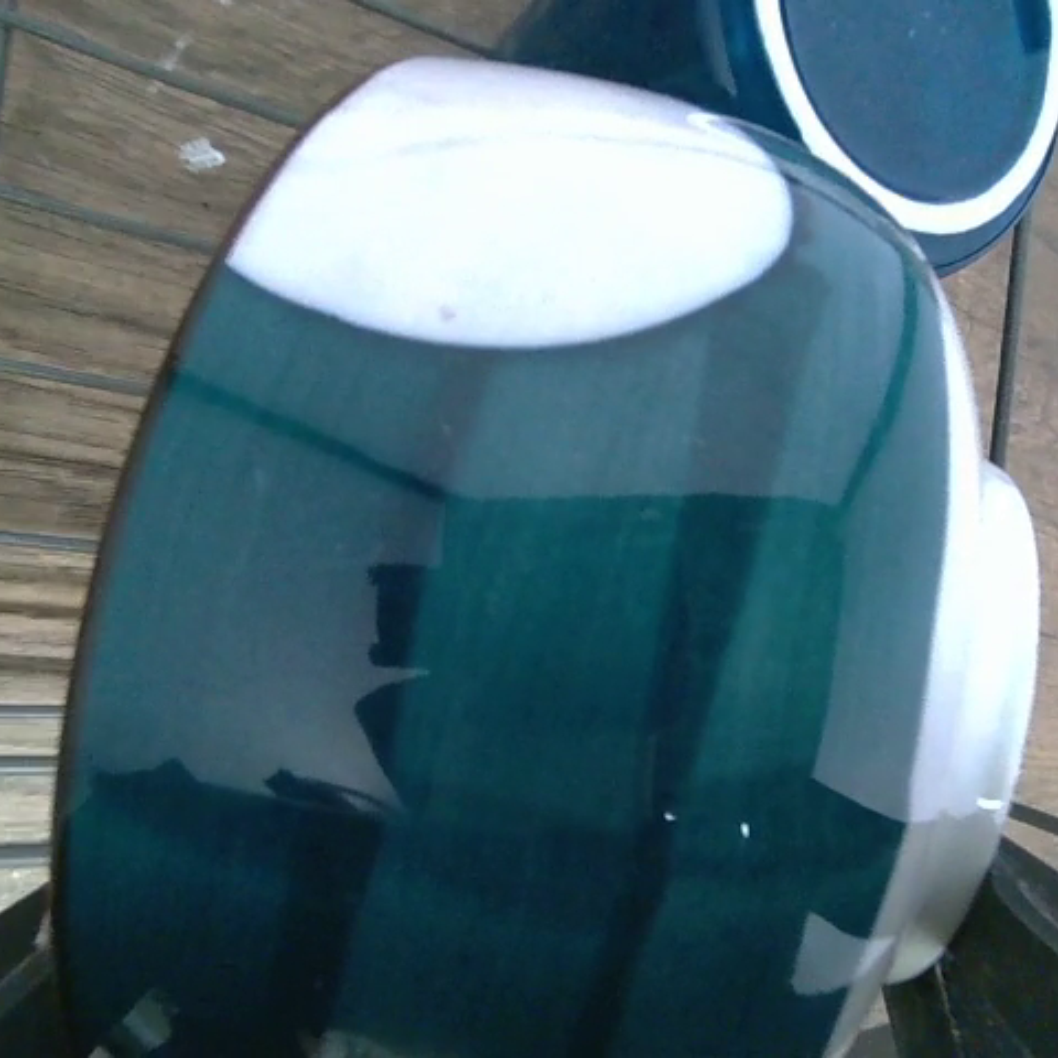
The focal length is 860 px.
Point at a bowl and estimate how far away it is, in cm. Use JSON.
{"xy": [530, 618], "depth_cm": 5.4}
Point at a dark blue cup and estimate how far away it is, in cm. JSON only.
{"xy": [915, 89], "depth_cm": 13.8}
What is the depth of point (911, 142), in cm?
13.7
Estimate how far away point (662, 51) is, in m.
0.133
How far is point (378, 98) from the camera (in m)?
0.064
